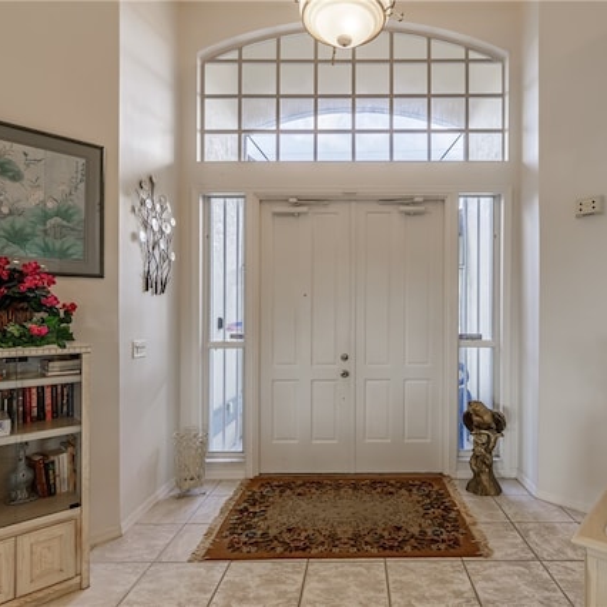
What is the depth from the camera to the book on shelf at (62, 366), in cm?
214.1
